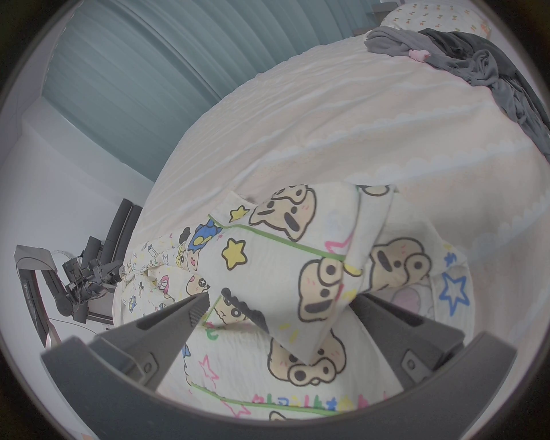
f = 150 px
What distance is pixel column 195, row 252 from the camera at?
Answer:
Pixel column 195, row 252 sits 13.4 cm from the camera.
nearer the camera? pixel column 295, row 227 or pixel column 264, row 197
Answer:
The nearer to the camera, of pixel column 295, row 227 and pixel column 264, row 197, is pixel column 295, row 227.
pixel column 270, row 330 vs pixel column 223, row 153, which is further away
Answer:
Of the pair pixel column 270, row 330 and pixel column 223, row 153, the one farther out is pixel column 223, row 153.
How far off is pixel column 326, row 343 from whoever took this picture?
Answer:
Pixel column 326, row 343 is at a depth of 7.3 cm.
